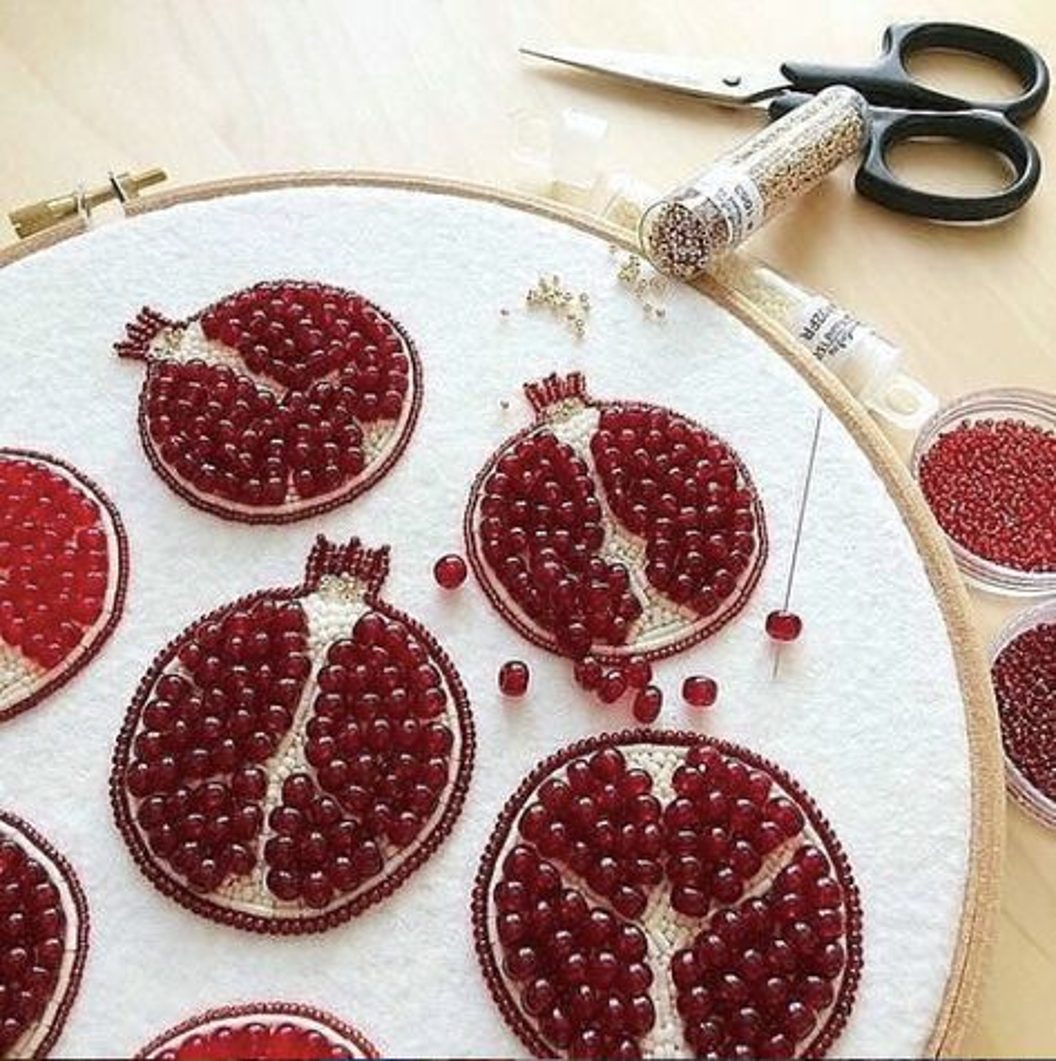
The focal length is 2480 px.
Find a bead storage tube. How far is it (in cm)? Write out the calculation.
Position in the image: (807, 322)
Edges: (610, 179), (932, 412)
Size in the image = √((932 − 610)² + (412 − 179)²) = 397 px
Physical size ≈ 7.2 cm
Depth = focal length × physical size / size in the image = 2480 × 7.2 / 397 = 45.0 cm
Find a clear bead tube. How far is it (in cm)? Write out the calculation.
Position in the image: (753, 184)
Edges: (650, 260), (865, 101)
Size in the image = √((865 − 650)² + (260 − 101)²) = 267 px
Physical size ≈ 4.9 cm
Depth = focal length × physical size / size in the image = 2480 × 4.9 / 267 = 45.5 cm
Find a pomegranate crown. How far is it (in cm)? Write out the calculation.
Position in the image: (347, 561)
Edges: (309, 557), (387, 566)
Size in the image = √((387 − 309)² + (566 − 557)²) = 79 px
Physical size ≈ 1.3 cm
Depth = focal length × physical size / size in the image = 2480 × 1.3 / 79 = 40.8 cm
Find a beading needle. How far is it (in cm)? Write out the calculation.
Position in the image: (800, 528)
Edges: (773, 677), (820, 407)
Size in the image = √((820 − 773)² + (677 − 407)²) = 274 px
Physical size ≈ 4.6 cm
Depth = focal length × physical size / size in the image = 2480 × 4.6 / 274 = 41.6 cm
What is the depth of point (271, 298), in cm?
43.5
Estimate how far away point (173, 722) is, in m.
0.391
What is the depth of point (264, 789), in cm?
38.5
